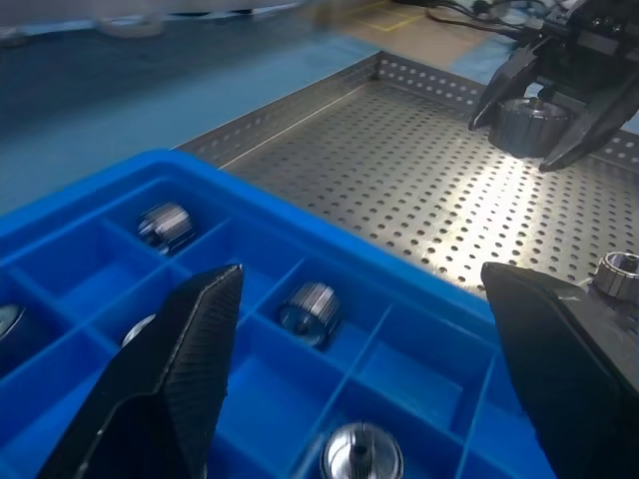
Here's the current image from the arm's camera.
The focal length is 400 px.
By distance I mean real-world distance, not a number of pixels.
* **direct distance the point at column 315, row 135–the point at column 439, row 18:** 68.8 cm
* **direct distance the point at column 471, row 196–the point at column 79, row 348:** 33.7 cm
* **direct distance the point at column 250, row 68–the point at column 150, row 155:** 34.2 cm
